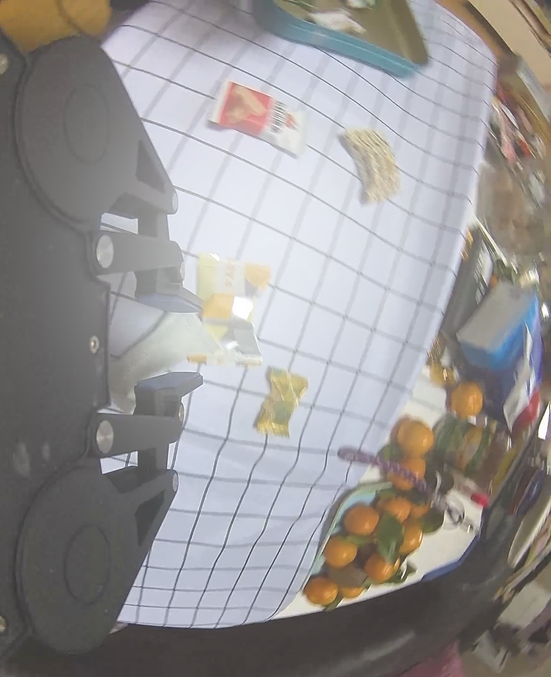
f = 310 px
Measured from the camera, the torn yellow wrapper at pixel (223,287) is 21.2 centimeters away.
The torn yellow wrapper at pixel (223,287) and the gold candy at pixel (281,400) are 9.4 centimeters apart.
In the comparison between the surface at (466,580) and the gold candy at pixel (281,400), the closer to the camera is the gold candy at pixel (281,400).
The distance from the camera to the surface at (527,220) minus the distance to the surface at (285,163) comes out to 5.8 centimeters.
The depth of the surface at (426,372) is 31.8 centimeters.
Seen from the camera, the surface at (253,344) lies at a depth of 22.2 centimeters.
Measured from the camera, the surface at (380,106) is 24.0 centimeters away.
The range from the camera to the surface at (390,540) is 27.7 centimeters.
